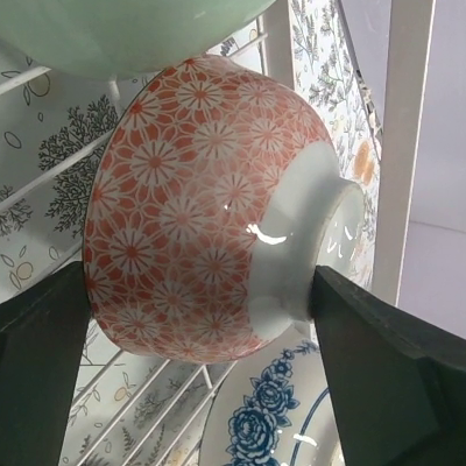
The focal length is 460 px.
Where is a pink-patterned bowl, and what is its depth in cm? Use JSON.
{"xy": [219, 202], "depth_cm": 12.7}
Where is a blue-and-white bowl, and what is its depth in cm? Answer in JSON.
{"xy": [272, 443], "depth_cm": 23.2}
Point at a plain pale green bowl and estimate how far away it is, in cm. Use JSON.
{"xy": [100, 7], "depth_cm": 9.1}
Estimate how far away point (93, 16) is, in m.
0.094
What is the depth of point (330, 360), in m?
0.127
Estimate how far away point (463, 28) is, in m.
0.350
